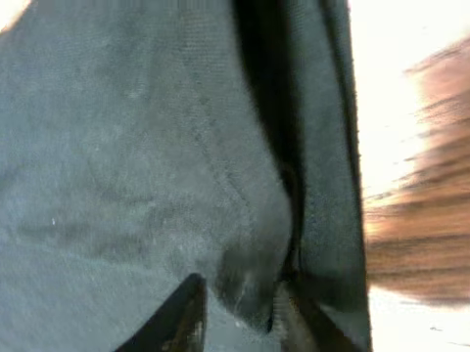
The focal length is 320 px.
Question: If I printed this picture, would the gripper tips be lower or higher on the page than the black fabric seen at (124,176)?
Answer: lower

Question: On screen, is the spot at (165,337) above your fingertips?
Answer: no

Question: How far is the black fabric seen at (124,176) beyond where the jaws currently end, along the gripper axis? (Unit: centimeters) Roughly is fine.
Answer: 4

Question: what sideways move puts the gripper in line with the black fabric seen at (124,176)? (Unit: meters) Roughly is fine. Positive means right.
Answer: -0.04

